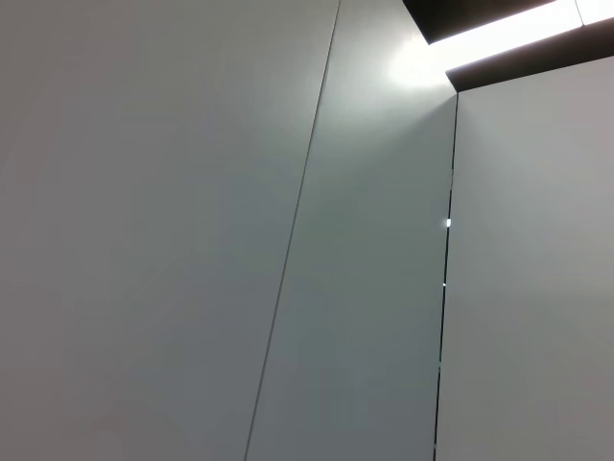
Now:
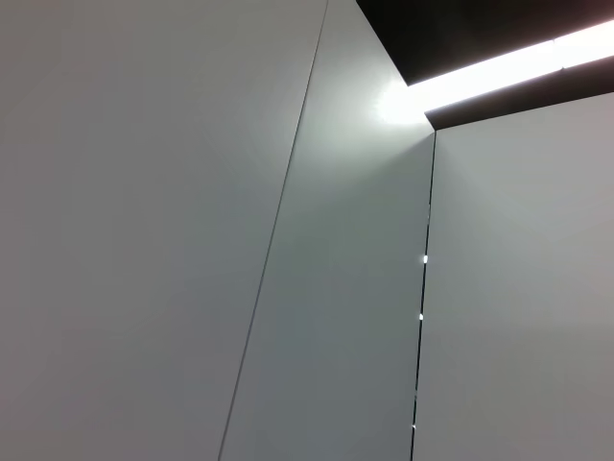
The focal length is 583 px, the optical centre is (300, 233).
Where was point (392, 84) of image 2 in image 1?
[412, 43]
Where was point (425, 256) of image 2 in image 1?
[448, 220]
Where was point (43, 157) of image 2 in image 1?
[68, 132]
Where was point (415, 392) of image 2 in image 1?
[439, 363]
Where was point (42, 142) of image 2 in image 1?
[66, 116]
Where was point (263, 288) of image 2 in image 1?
[288, 259]
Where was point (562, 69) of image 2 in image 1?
[583, 26]
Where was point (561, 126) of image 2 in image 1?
[589, 86]
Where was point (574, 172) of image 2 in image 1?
[602, 134]
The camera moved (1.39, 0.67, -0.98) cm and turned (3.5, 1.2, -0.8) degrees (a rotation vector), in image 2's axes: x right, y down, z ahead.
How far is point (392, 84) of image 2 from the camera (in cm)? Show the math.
In image 1: (412, 43)
Lens distortion: small
With the camera's turn undone = (412, 43) rotated by (-3.5, -1.2, 0.8) degrees = (400, 84)
Disparity in x = 400 - 392 = 8 px, too small to triangulate
Estimated depth ~ 99.5 cm
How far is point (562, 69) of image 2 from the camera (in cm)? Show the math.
In image 1: (583, 26)
Lens distortion: small
With the camera's turn undone = (583, 26) rotated by (-3.5, -1.2, 0.8) degrees = (565, 71)
Disparity in x = 565 - 562 = 3 px, too small to triangulate
Estimated depth ~ 262.4 cm
